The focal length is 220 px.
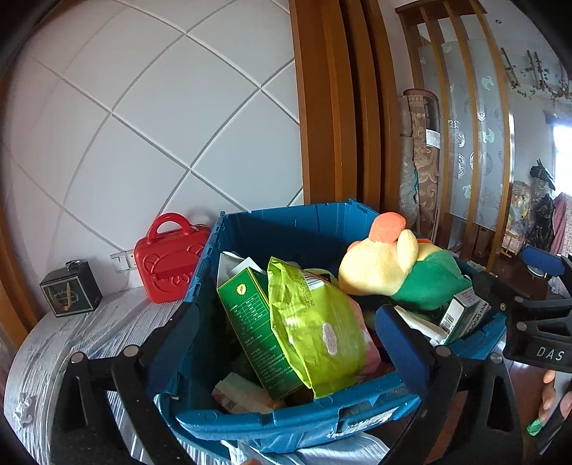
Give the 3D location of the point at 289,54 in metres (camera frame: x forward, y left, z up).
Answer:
(0.667, -0.019, 0.783)

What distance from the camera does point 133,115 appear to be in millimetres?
551

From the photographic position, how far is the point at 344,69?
2.072 ft

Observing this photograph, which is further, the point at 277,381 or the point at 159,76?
the point at 159,76

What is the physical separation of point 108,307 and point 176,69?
3.119 ft

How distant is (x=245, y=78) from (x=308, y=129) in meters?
0.326

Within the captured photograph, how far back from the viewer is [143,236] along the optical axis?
72.2 centimetres

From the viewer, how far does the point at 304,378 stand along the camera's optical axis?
145mm

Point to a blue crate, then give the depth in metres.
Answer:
(296, 421), 0.112 metres

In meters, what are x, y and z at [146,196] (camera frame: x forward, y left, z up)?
(0.682, 0.509, 0.168)

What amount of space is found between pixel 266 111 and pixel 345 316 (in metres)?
0.804

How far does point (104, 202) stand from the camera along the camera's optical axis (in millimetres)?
612

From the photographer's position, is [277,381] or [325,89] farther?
[325,89]

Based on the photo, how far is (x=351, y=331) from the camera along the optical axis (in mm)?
182

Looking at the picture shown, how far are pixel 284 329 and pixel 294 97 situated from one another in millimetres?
880

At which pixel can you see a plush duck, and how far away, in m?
[393, 264], 0.225 m

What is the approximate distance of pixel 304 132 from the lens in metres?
0.740

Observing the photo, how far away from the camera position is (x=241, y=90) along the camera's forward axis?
2.214 feet

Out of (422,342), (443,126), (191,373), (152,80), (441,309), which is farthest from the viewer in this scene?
(443,126)
